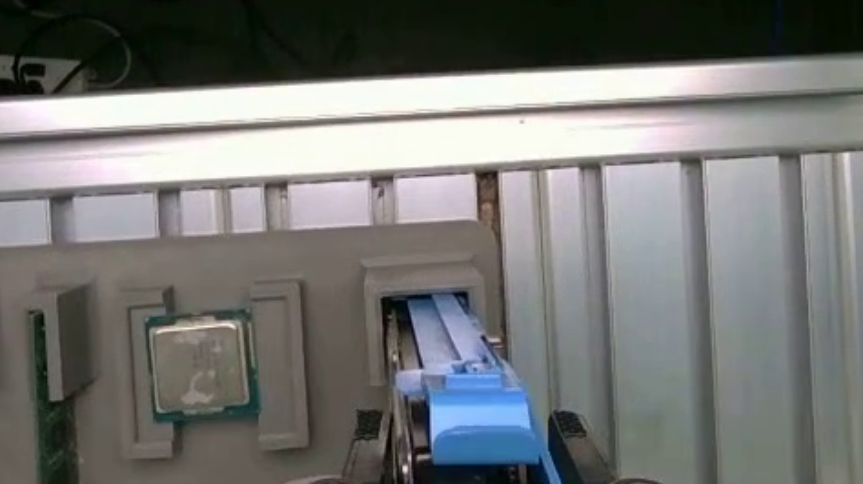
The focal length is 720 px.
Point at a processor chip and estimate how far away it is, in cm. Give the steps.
Location: (201, 353)
Opposite edges: (197, 315), (206, 418)
Size in pixels = √((206 - 197)² + (418 - 315)²) = 103 px
True size ≈ 3.7 cm
Distance from the camera = focal length × true size / size in pixels = 720 × 3.7 / 103 = 25.9 cm
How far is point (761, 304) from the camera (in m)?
0.28
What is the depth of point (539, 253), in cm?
27.6
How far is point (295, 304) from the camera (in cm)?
25.4
